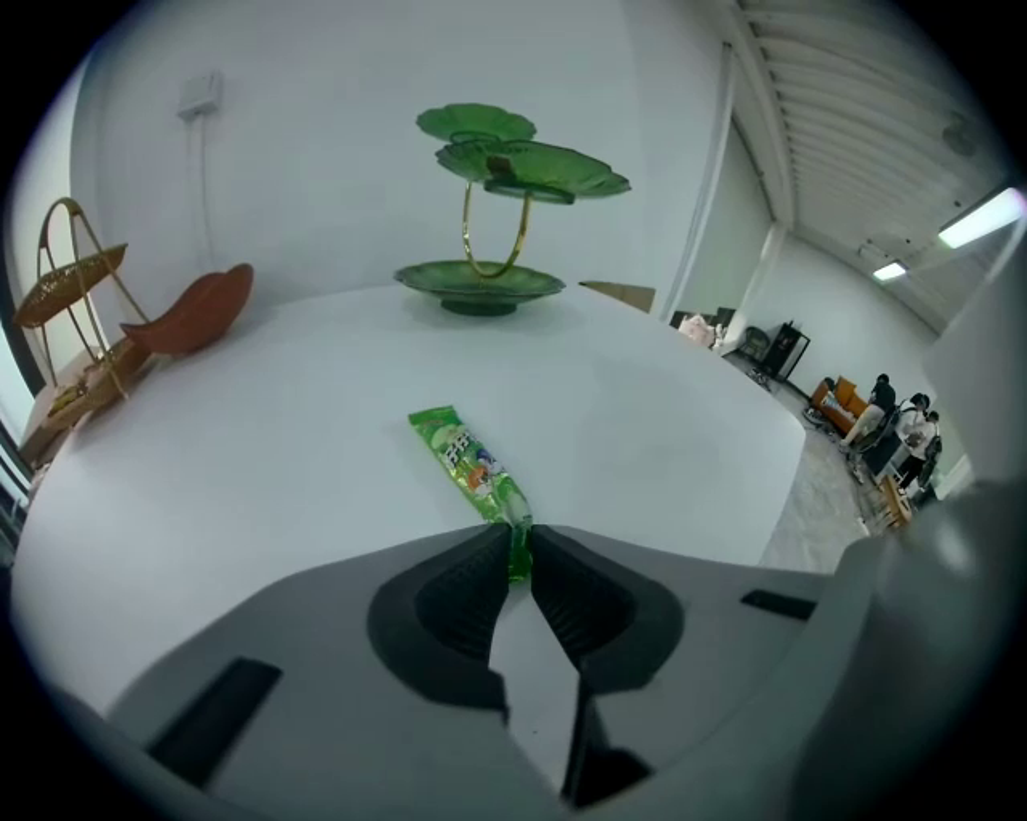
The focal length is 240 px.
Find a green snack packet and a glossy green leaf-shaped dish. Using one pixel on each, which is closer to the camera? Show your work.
Green snack packet: pixel (483, 480), depth ≈ 12.5 cm
Glossy green leaf-shaped dish: pixel (451, 281), depth ≈ 38.4 cm
Comparison: 12.5 < 38.4
Closer to the camera: green snack packet
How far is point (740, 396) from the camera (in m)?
0.252
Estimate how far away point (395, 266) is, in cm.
50.5
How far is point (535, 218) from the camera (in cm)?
61.4
